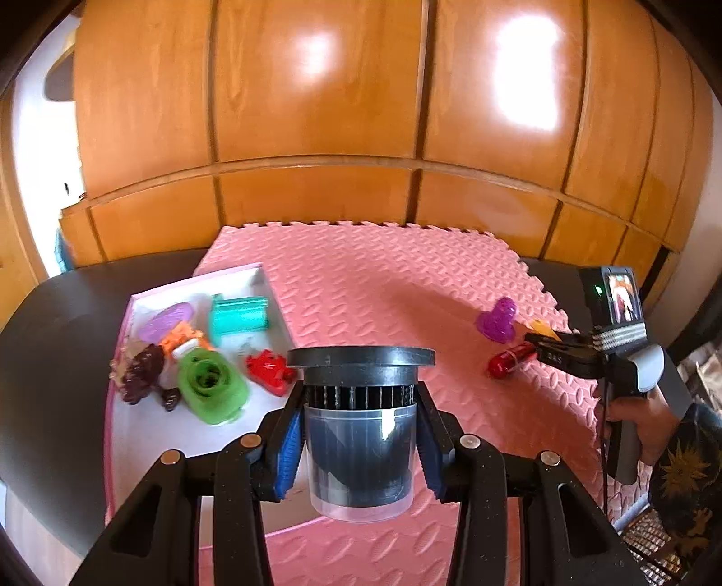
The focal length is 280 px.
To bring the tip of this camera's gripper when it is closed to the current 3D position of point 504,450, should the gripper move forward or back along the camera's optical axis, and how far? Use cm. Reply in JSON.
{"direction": "forward", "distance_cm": 7.1}

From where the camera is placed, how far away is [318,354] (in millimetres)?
95

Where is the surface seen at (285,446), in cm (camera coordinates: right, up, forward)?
(-2.3, -4.1, 7.8)

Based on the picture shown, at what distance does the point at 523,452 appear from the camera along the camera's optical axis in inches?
7.82

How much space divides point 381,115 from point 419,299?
0.327 m

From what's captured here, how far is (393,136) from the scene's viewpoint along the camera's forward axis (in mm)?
414

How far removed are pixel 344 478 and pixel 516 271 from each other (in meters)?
0.481

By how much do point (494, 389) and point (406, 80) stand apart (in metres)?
0.487

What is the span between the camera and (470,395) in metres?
0.247

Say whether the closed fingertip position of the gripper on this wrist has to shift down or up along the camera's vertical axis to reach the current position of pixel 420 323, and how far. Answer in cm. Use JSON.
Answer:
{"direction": "up", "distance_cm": 2.5}

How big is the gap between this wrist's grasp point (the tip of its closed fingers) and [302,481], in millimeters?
105

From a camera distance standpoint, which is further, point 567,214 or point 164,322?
point 567,214

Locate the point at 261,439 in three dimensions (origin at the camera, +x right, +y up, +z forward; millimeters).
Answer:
(-31, -39, 78)

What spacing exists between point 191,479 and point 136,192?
2.029 feet

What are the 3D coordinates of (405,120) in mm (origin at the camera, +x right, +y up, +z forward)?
(81, 340, 394)

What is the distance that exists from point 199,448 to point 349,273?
289 millimetres

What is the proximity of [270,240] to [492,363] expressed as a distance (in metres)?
0.386

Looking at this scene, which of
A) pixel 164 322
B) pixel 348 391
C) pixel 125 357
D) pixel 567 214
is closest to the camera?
pixel 348 391

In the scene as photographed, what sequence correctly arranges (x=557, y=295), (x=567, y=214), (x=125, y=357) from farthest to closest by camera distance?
(x=567, y=214) → (x=557, y=295) → (x=125, y=357)

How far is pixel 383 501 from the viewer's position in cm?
8.5

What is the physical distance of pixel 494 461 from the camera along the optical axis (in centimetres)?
6.5

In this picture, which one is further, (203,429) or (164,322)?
(164,322)

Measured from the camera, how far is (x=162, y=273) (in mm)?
413

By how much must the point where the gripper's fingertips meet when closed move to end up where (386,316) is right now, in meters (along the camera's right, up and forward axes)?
(0.033, 0.033, 0.193)

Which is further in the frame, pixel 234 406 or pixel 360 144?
pixel 360 144

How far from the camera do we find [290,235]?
0.460 m

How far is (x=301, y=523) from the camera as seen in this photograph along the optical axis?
148 mm
